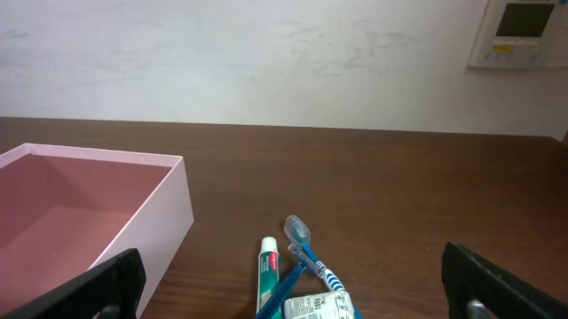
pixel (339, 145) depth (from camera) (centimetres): 55.7
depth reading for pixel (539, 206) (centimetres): 40.3
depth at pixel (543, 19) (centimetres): 50.5
